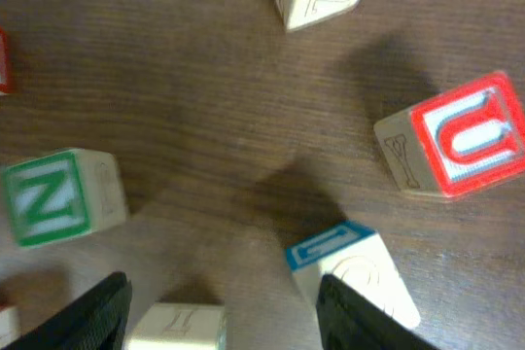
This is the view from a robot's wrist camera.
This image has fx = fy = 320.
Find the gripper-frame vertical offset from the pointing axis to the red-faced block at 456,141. 4.0 centimetres up
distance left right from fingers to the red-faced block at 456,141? 7.4 centimetres to the right
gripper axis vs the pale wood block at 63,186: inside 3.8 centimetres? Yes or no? no
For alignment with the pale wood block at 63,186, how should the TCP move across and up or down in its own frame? 5.7 centimetres to the left, 2.0 centimetres up
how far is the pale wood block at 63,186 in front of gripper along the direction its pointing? 2.8 centimetres
